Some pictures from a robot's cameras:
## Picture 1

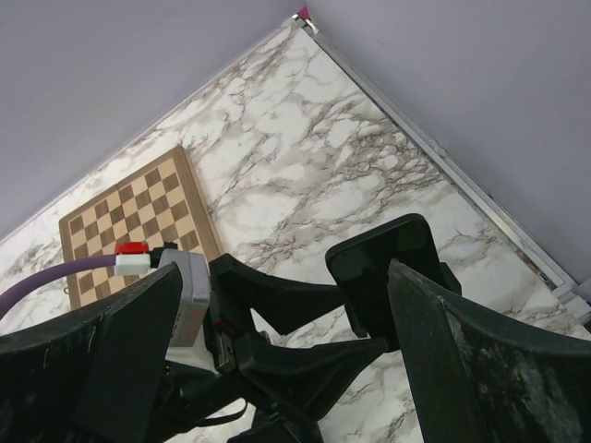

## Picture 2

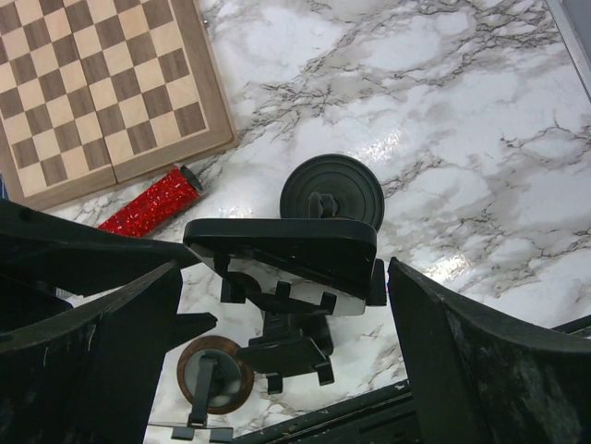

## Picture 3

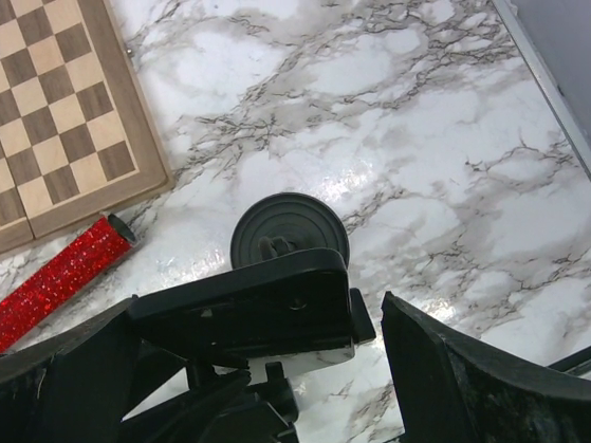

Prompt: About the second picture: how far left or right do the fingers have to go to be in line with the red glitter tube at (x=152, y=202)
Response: My estimate is 14.9cm to the left.

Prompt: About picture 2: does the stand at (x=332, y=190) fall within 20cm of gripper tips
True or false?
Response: False.

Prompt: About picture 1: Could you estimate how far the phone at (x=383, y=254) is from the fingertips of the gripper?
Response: My estimate: 10.9cm.

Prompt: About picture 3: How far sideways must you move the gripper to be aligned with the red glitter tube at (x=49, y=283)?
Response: Approximately 20.7cm to the left.

